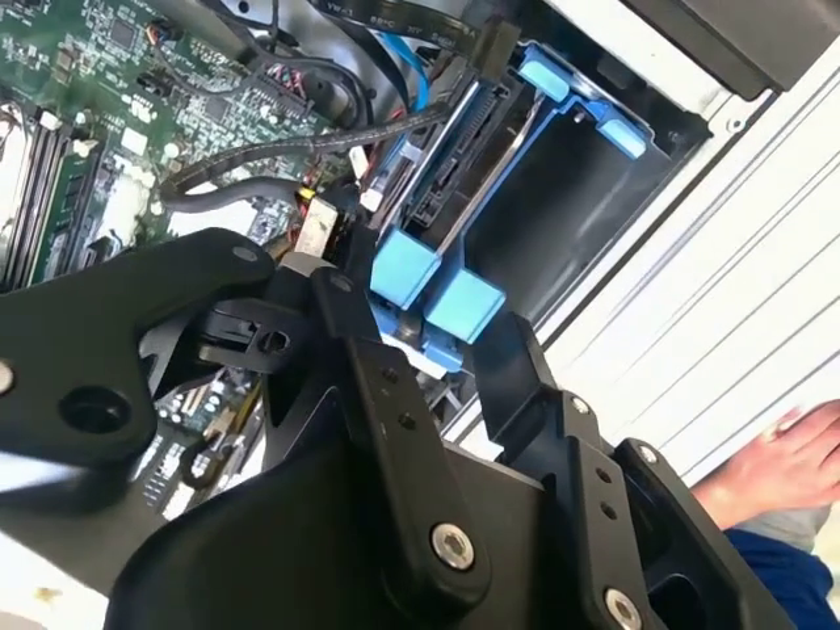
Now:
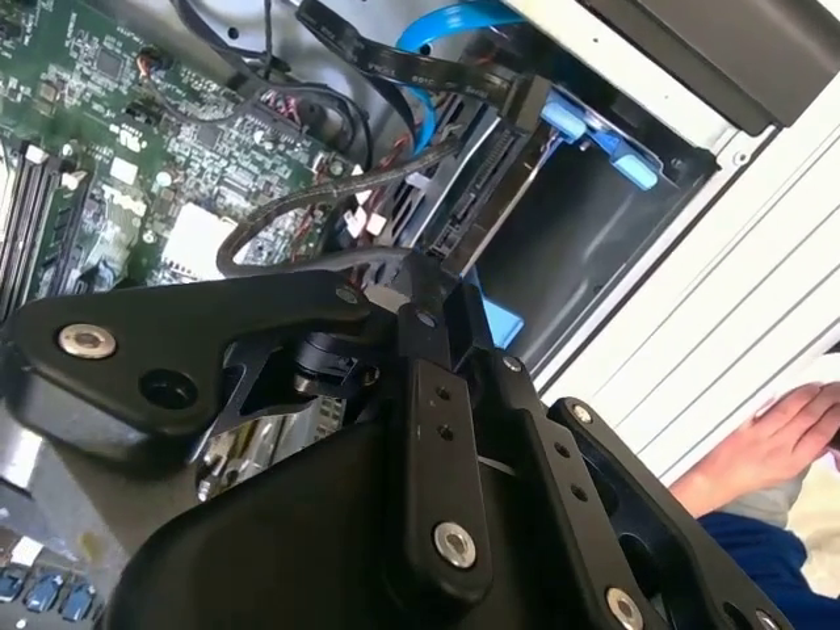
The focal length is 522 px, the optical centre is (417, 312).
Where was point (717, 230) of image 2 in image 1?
[736, 224]
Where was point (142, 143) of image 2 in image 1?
[152, 114]
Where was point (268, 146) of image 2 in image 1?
[273, 120]
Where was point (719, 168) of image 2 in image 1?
[711, 135]
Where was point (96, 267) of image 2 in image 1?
[106, 236]
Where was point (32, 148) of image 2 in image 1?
[46, 115]
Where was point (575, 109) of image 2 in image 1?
[561, 71]
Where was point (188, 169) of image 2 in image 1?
[196, 142]
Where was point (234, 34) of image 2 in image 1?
[244, 8]
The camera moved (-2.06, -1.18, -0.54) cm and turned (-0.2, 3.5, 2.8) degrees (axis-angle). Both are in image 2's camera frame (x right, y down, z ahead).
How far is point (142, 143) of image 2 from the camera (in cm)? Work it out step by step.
Same point in image 1: (152, 114)
Lens distortion: small
With the camera's turn undone = (152, 114) rotated by (0.2, -3.5, -2.8) degrees = (100, 119)
Disparity in x = 100 - 142 = -42 px
Pixels from centre = 100 - 417 = -317 px
Depth = (focal length × move right - pixels from centre × move ahead) / disparity = (522 × (-2.06) - (-317) × (-0.54)) / (-42) = (-1075.32 - 171.18) / (-42) = -1246.5 / (-42) = 29.7 cm
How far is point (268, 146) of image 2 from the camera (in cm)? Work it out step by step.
Same point in image 1: (273, 120)
Lens distortion: small
With the camera's turn undone = (273, 120) rotated by (0.2, -3.5, -2.8) degrees = (228, 122)
Disparity in x = 228 - 268 = -40 px
Pixels from centre = 228 - 417 = -189 px
Depth = (focal length × move right - pixels from centre × move ahead) / disparity = (522 × (-2.06) - (-189) × (-0.54)) / (-40) = (-1075.32 - 102.06) / (-40) = -1177.38 / (-40) = 29.4 cm
